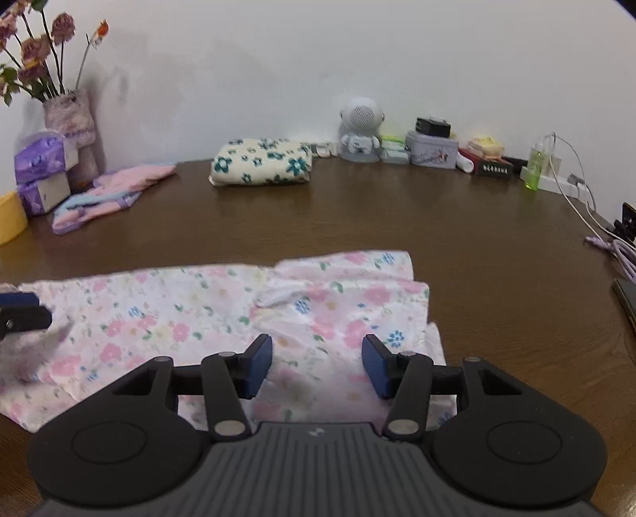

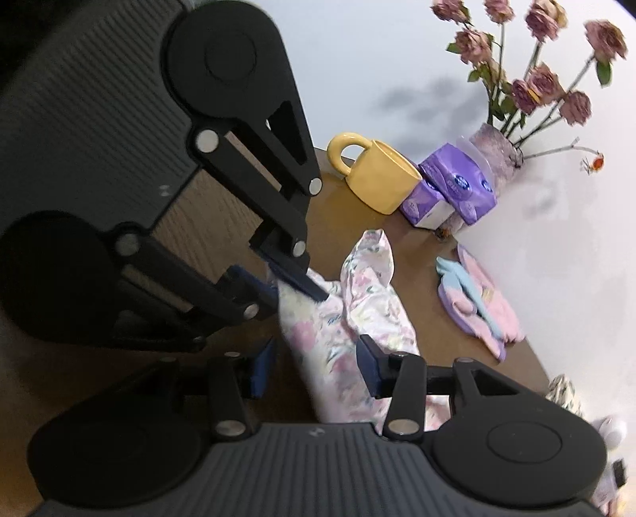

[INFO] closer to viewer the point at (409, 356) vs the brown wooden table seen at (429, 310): The point at (409, 356)
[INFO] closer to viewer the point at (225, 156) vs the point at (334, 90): The point at (225, 156)
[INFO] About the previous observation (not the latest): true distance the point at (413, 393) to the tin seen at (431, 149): 58.2 cm
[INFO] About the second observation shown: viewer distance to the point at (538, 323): 51.6 cm
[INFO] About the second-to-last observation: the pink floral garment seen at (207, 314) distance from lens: 18.5 cm
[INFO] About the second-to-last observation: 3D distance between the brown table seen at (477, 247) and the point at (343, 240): 15.3 cm
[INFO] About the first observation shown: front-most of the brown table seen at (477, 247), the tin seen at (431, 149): The brown table
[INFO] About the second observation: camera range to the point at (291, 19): 97.7 cm
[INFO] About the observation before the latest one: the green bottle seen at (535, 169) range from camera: 49.3 cm
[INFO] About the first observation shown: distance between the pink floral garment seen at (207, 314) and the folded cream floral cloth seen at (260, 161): 29.4 cm
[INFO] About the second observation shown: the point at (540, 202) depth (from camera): 50.2 cm
